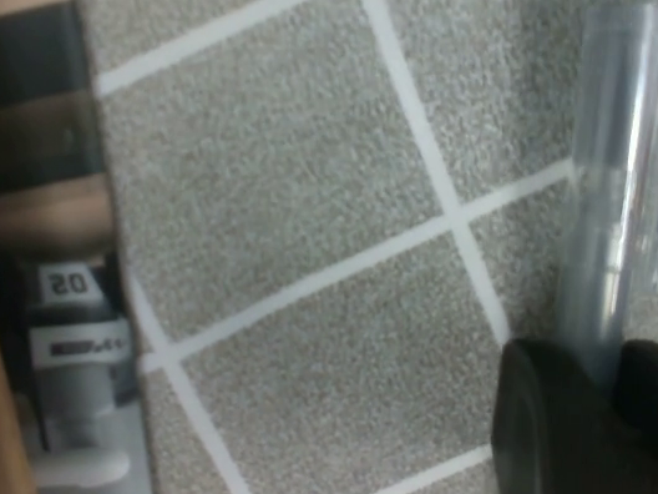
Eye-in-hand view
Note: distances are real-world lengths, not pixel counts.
How much is the distance from the spot at (646, 61) to the spot at (639, 352)? Reply in plain English. I get 42 mm.
Find the depth of the translucent tube near (615, 185). Reply in plain English. It's roughly 110 mm from the lens.
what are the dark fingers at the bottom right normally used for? gripping and holding things
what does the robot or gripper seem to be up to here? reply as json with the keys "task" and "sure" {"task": "handling a clear plastic object over a gridded surface", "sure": false}
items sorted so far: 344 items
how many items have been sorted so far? 344 items have been sorted so far.
Report the point-to-point distance between the spot at (102, 453) and the translucent tube near (615, 185). Reply in plain English. Roughly 84 mm.
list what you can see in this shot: grey surface with white grid lines, clear tube-like object, dark gripper fingers, dark and brown item with a small label
